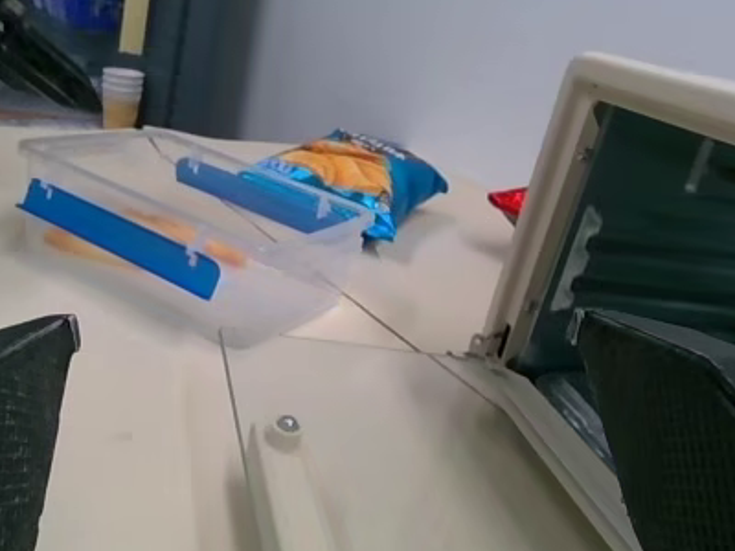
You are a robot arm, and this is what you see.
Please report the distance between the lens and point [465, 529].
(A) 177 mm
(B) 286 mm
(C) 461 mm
B
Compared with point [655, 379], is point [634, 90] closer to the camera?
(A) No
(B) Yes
A
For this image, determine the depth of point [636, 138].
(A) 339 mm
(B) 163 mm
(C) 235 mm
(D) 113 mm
A
